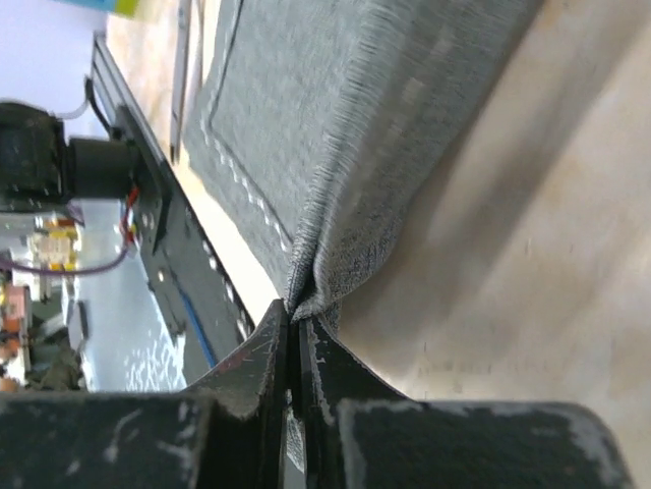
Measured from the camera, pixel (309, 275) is 14cm away.
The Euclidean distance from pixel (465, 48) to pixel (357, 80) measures 3cm.
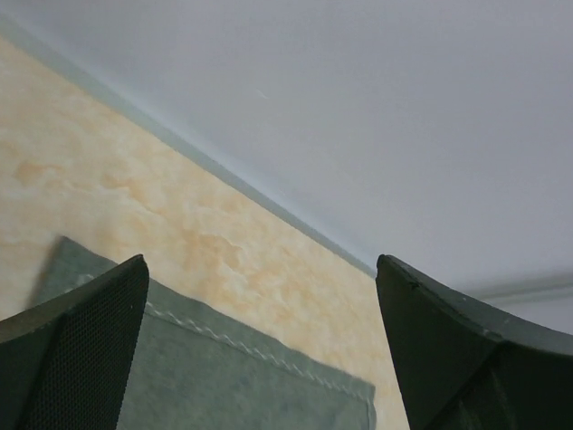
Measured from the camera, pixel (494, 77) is 35cm away.
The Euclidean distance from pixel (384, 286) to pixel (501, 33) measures 28cm.
